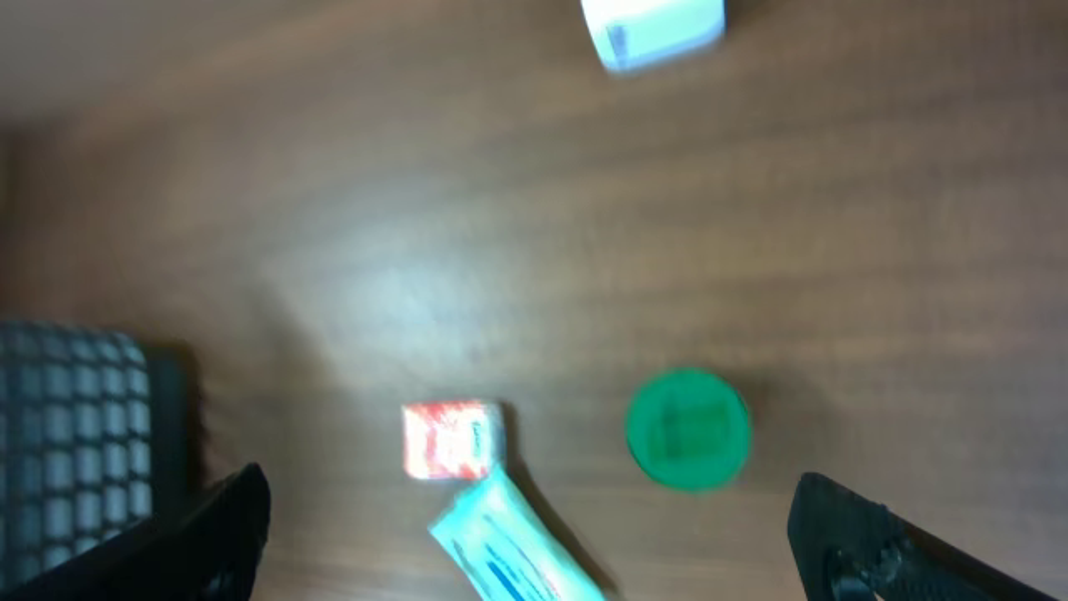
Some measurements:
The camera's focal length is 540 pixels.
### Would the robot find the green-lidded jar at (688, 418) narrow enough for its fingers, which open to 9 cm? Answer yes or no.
yes

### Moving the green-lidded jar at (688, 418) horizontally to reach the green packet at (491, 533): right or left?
left

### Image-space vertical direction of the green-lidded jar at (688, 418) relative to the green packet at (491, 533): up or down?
up

